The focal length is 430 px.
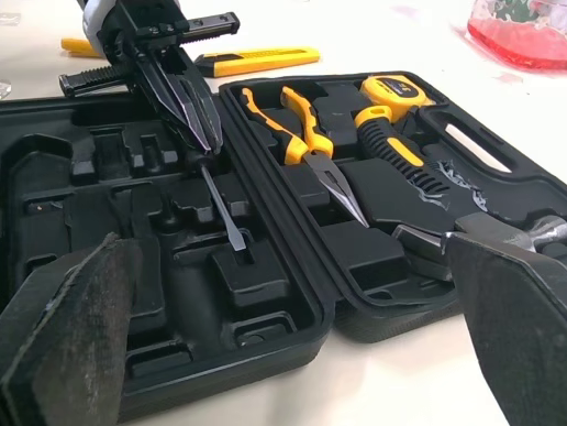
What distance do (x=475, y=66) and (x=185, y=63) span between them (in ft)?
1.252

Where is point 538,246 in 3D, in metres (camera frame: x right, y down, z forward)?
(0.141, 0.018, 0.243)

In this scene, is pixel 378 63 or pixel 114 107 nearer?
pixel 114 107

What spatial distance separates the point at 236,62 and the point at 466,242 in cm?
36.6

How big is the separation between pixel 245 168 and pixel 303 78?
0.133 meters

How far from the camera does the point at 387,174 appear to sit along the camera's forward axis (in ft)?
0.883

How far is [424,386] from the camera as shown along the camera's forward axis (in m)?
0.192

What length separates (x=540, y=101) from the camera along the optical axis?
452mm

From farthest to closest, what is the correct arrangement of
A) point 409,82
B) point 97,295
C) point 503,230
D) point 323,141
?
point 409,82 → point 323,141 → point 503,230 → point 97,295

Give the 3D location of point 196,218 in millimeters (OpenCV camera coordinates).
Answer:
(-48, 3, 234)

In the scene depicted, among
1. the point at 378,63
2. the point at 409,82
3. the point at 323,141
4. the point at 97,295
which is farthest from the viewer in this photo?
the point at 378,63

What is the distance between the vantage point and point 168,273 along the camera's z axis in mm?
206

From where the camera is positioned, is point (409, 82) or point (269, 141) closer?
point (269, 141)

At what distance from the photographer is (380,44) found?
1.730ft

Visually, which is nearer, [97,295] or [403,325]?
[97,295]

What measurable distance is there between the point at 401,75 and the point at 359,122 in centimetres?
9.8

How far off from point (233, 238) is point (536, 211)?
0.601 ft

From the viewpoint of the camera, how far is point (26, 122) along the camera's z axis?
0.905 feet

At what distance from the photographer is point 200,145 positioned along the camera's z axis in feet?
0.845

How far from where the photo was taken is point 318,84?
1.172 ft

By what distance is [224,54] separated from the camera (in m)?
0.419

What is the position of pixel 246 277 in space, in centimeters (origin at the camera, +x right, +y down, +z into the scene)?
(-1.8, 3.0, 20.4)

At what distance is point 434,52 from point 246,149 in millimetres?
365
